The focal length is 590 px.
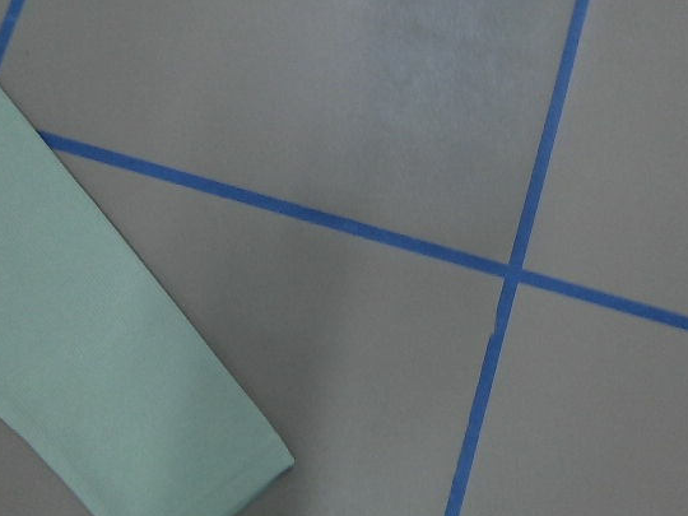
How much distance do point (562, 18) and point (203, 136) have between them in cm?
27.9

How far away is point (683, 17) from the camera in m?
0.43

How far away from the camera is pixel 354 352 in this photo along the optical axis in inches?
16.02

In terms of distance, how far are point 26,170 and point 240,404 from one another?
0.22 metres

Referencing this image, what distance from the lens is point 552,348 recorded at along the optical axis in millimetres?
406

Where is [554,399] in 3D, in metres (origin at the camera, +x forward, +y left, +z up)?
(0.402, -0.146, -0.098)

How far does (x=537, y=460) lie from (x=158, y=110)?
36.2cm

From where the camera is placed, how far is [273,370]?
406 mm

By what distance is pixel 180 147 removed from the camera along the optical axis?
0.43 metres

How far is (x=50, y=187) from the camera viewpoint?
1.387 feet

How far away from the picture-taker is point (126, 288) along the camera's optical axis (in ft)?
1.36

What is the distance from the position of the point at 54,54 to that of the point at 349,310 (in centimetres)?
28.3

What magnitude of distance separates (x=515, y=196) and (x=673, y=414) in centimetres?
18.7

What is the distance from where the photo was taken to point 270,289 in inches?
16.25

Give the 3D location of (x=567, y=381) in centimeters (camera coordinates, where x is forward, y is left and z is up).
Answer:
(40.3, -15.6, -8.6)

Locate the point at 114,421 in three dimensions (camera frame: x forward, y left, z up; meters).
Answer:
(0.403, 0.154, -0.110)

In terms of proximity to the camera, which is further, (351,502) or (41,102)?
(41,102)

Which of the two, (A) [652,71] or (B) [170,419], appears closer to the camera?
(B) [170,419]

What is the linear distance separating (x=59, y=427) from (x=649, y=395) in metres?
0.40

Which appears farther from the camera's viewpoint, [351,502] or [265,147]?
[265,147]

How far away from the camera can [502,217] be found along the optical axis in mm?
417
